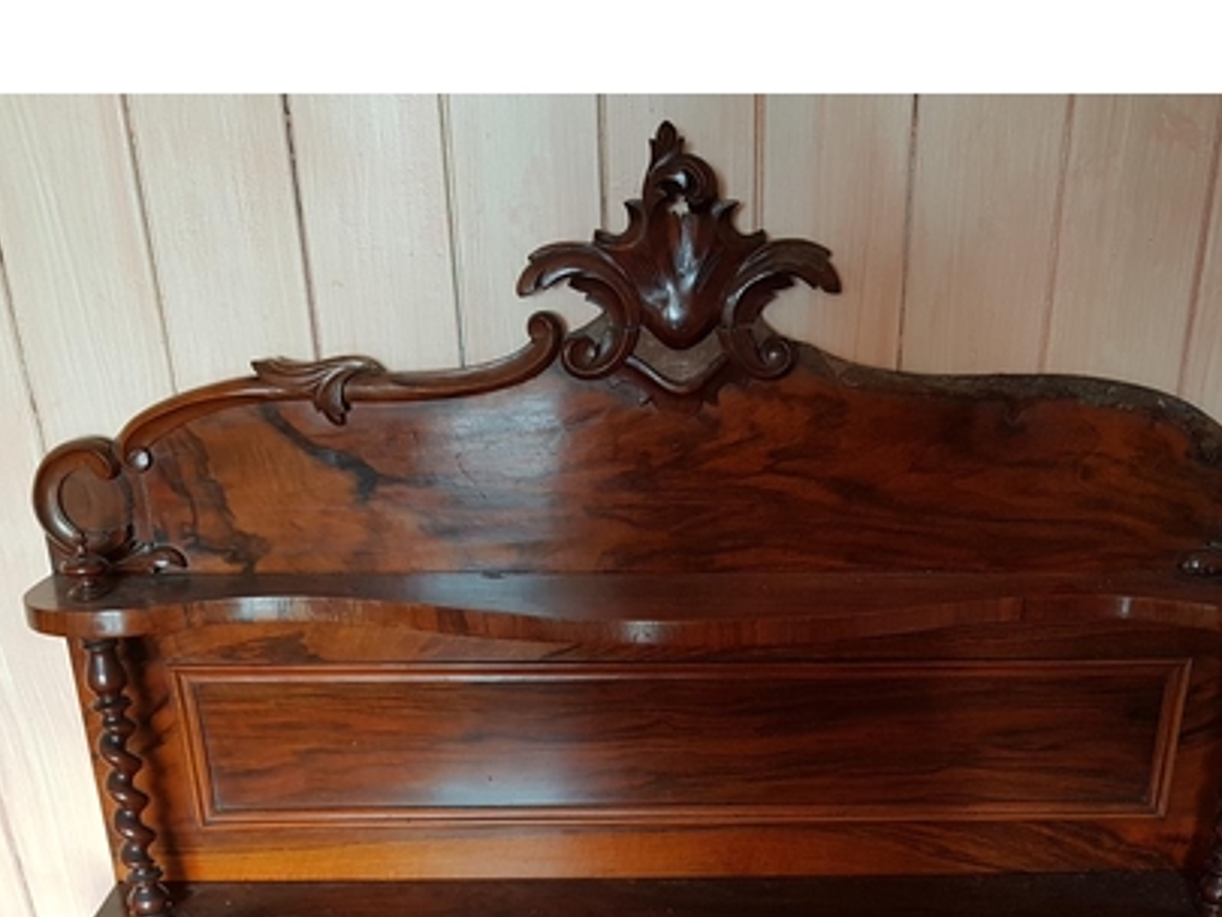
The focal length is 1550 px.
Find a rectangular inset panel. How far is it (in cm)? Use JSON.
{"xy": [683, 743], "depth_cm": 141.1}
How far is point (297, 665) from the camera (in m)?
1.373
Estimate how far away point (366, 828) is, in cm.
143.7
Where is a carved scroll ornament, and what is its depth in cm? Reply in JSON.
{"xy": [680, 285], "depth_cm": 126.6}
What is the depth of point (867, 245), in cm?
127.8
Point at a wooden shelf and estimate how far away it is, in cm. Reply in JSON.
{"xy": [671, 601], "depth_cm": 126.4}
